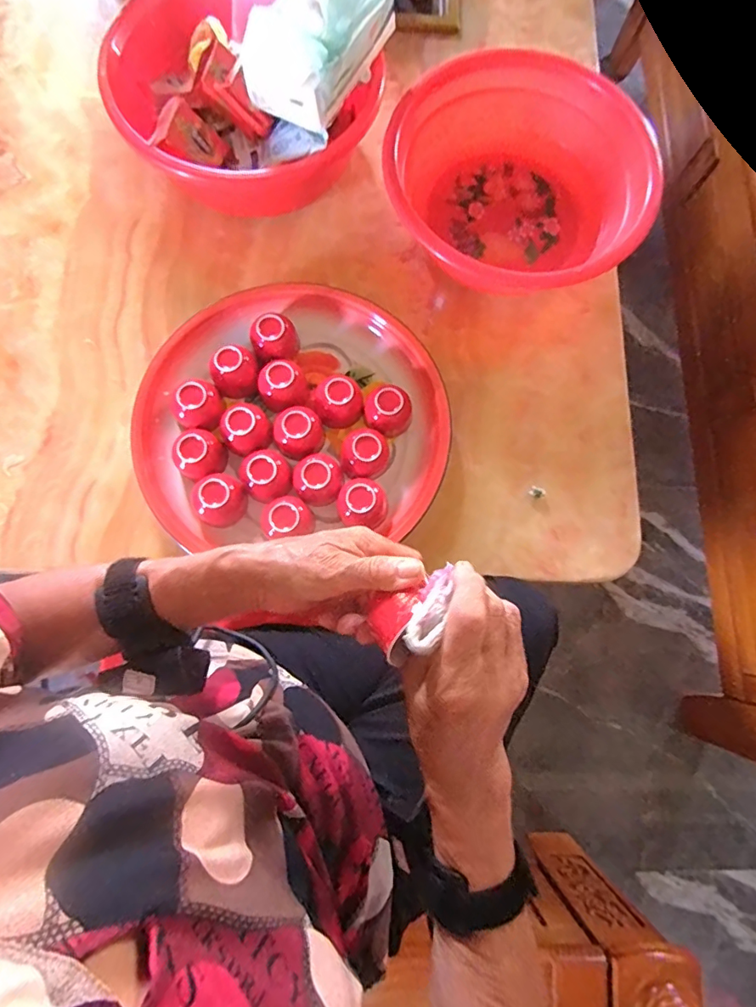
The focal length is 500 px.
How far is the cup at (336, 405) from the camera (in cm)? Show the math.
Endpoints: (337, 374), (337, 429)
True size ≈ 6.1 cm
Apparent size = 429 - 374 = 55 px
Distance = focal length × true size / apparent size = 500 × 6.1 / 55 = 55.5 cm
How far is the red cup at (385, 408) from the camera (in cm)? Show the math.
Endpoints: (388, 384), (388, 437)
True size ≈ 5.9 cm
Apparent size = 437 - 384 = 53 px
Distance = focal length × true size / apparent size = 500 × 5.9 / 53 = 55.7 cm
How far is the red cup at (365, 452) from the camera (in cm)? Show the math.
Endpoints: (339, 452), (391, 452)
True size ≈ 5.6 cm
Apparent size = 391 - 339 = 52 px
Distance = focal length × true size / apparent size = 500 × 5.6 / 52 = 53.8 cm
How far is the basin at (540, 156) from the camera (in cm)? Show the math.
Endpoints: (382, 171), (662, 171)
True size ≈ 33.1 cm
Apparent size = 662 - 382 = 280 px
Distance = focal length × true size / apparent size = 500 × 33.1 / 280 = 59.1 cm
